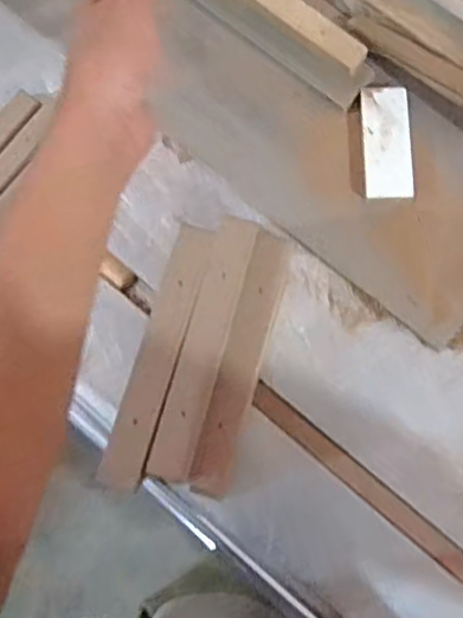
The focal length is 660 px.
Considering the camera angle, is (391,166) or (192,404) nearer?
(192,404)

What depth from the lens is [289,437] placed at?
549 millimetres

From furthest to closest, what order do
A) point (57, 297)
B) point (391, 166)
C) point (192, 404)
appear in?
point (391, 166)
point (192, 404)
point (57, 297)

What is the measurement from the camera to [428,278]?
0.548 metres

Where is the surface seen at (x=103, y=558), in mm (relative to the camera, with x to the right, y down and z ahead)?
(-243, 477, 1421)

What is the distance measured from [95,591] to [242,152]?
1098 mm

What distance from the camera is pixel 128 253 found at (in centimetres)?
57.3

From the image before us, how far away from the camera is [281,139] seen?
57.6 cm

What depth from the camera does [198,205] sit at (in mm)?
579

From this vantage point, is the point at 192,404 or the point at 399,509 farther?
the point at 399,509

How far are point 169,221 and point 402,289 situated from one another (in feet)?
0.681

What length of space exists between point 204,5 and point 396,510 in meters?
0.463

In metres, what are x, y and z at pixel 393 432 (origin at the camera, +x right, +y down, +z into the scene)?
(0.133, 0.098, 0.548)

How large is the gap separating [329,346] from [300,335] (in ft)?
0.086

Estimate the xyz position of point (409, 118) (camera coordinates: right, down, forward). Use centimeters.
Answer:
(15.4, -16.3, 54.1)

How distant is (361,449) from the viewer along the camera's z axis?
1.796 feet

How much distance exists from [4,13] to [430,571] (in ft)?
1.959

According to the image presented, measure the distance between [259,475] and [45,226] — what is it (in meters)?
0.295

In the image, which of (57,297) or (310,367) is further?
(310,367)

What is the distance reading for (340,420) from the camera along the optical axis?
0.550 meters

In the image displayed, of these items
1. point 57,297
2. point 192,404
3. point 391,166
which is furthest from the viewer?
point 391,166

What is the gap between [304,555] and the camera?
1.793 ft

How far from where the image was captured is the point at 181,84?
57.9 cm
